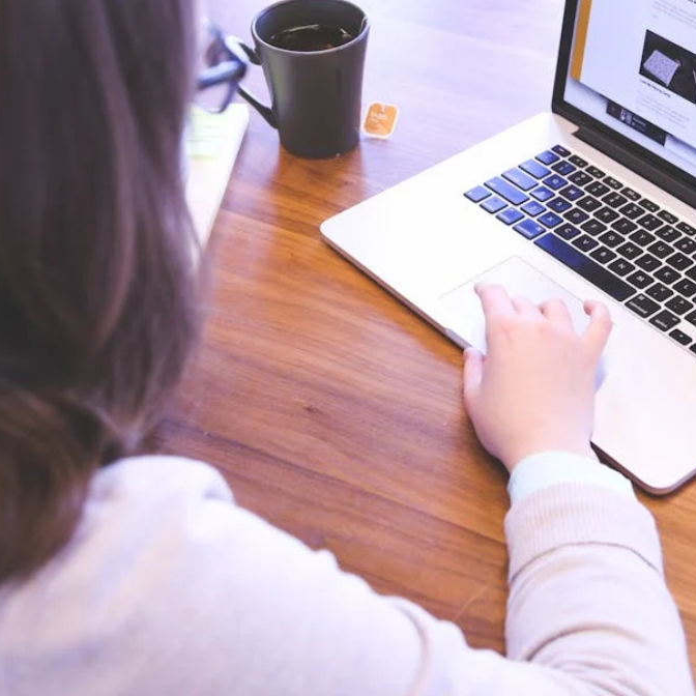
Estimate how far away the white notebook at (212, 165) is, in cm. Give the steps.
Endpoints: (245, 103), (198, 241)
Real size ≈ 13.5 cm
Apparent size = √((245 − 198)² + (241 − 103)²) = 146 px
Focal length ≈ 1150 px
Distance from the camera = focal length × real size ÷ apparent size = 1150 × 13.5 ÷ 146 = 106.3 cm
